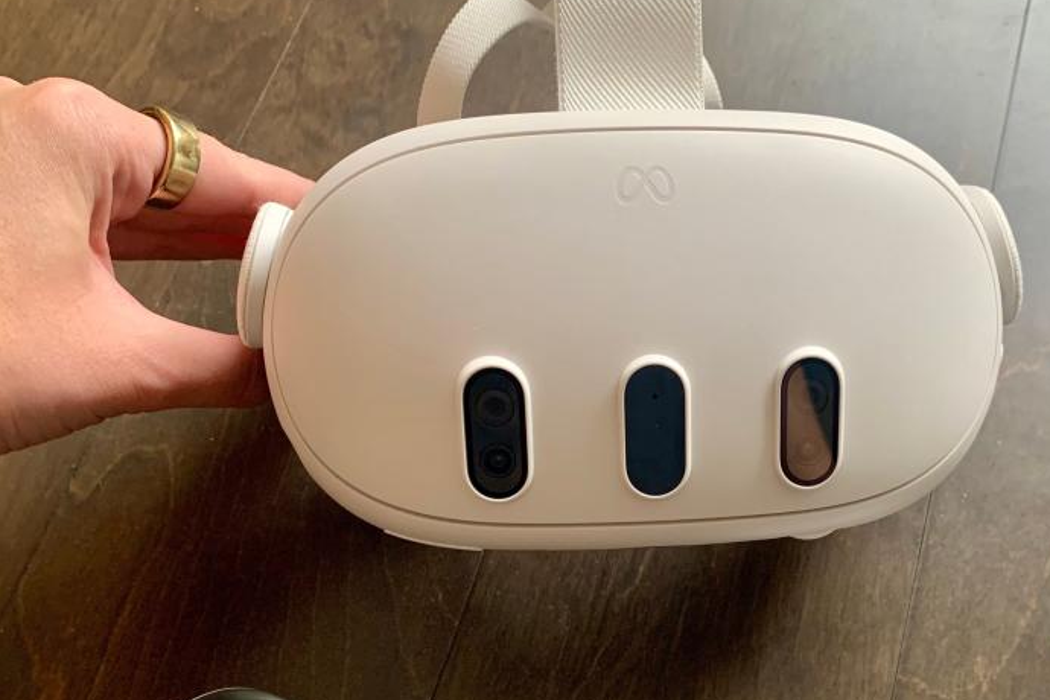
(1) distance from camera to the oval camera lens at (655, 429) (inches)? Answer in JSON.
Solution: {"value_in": 15.6}
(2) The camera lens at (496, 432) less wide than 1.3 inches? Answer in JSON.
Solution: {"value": true}
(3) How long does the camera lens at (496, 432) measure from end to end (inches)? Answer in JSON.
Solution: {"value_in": 1.2}
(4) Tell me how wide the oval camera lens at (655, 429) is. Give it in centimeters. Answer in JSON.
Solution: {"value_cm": 1.5}
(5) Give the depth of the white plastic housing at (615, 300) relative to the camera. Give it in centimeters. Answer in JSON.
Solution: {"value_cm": 39.2}
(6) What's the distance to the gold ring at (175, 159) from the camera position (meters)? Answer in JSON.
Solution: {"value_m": 0.429}
